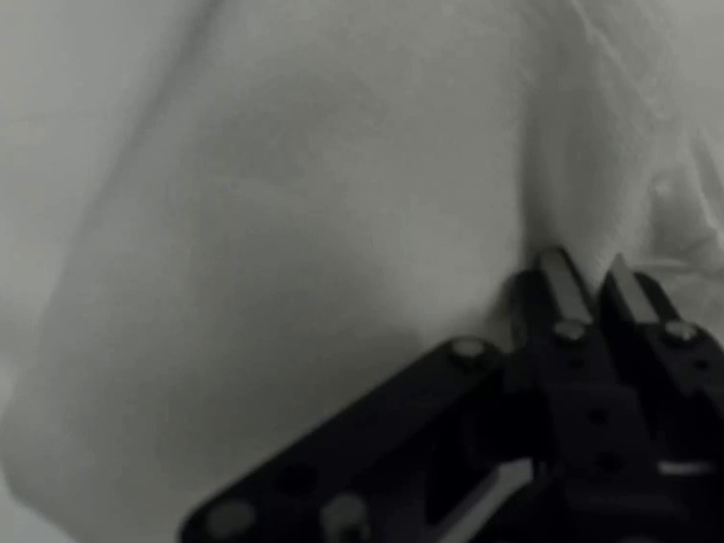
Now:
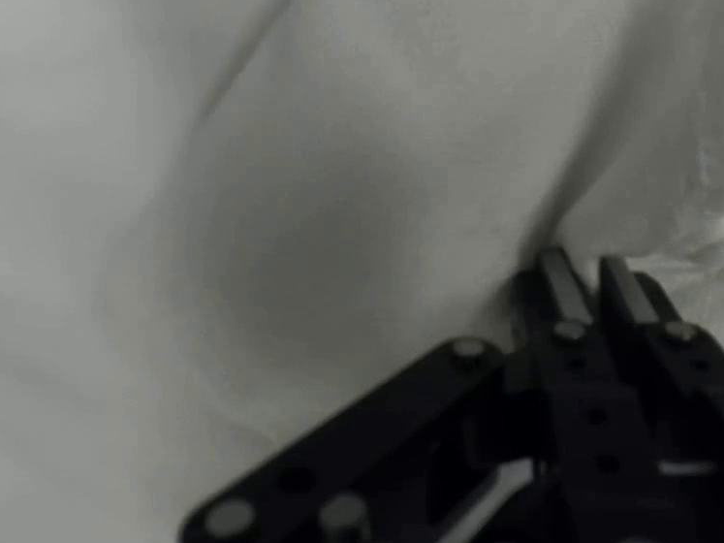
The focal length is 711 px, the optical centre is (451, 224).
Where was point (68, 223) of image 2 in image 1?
hidden
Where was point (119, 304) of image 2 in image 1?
hidden
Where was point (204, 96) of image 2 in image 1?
hidden
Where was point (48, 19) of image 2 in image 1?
hidden
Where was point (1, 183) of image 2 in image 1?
hidden
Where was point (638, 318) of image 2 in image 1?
on the gripper
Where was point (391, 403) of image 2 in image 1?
on the gripper
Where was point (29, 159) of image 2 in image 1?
hidden
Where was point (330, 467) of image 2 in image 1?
on the gripper
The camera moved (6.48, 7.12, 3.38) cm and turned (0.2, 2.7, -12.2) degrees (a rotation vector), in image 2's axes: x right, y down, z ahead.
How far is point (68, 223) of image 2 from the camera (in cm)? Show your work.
Match in image 1: hidden, so can't triangulate
Depth ≈ 15.7 cm
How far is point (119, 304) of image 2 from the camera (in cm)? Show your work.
Match in image 1: hidden, so can't triangulate
Depth ≈ 16.8 cm
